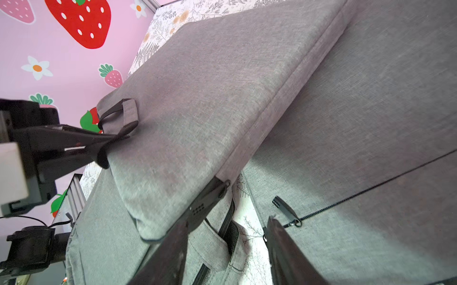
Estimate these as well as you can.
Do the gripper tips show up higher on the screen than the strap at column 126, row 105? no
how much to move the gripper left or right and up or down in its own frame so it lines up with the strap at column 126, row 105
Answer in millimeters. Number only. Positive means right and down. [-128, -34]
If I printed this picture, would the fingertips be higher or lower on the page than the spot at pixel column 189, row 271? higher
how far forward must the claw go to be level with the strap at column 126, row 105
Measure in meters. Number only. 0.137
